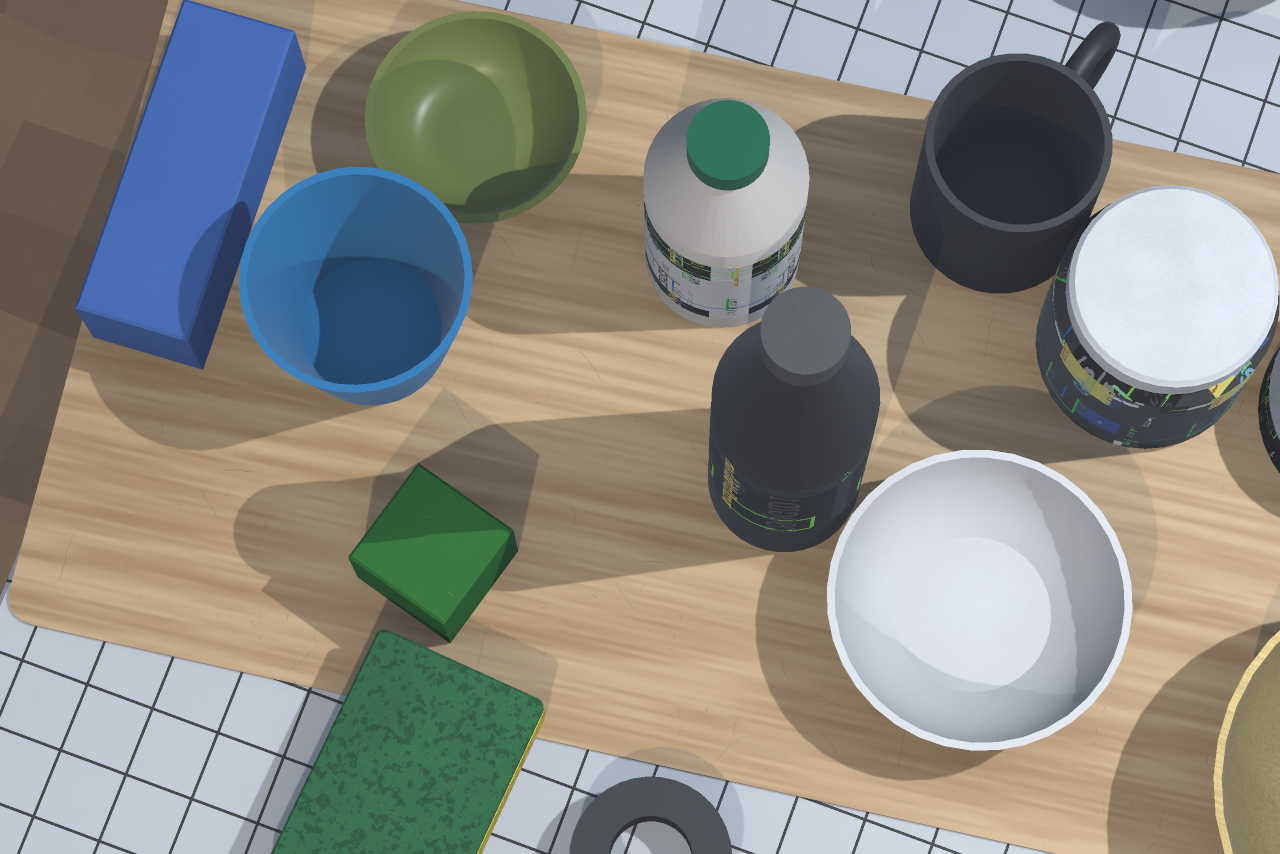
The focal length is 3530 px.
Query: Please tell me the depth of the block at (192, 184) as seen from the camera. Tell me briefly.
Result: Estimated at 4.5 ft.
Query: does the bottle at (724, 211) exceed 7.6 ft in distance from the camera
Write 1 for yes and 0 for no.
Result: 0
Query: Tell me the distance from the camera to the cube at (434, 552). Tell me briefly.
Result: 4.4 ft.
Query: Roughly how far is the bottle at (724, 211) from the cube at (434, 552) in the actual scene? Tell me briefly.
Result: ~0.6 ft
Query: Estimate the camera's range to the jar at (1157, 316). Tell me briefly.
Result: It's roughly 4.3 ft from the lens.
